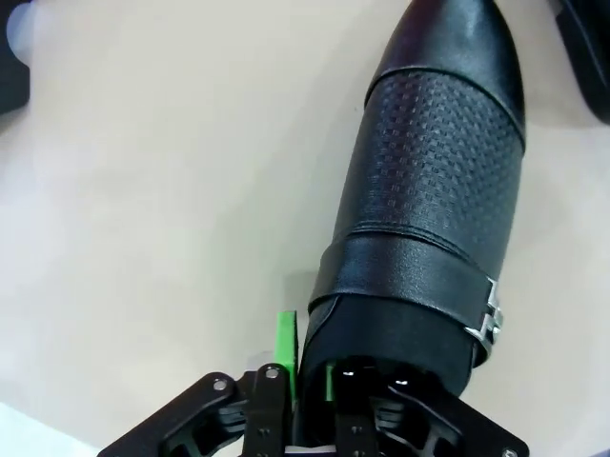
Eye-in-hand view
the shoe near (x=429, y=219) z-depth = 10.8 cm
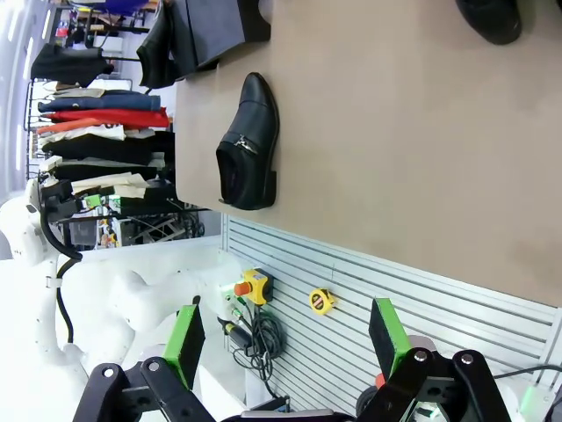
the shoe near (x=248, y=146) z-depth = 56.4 cm
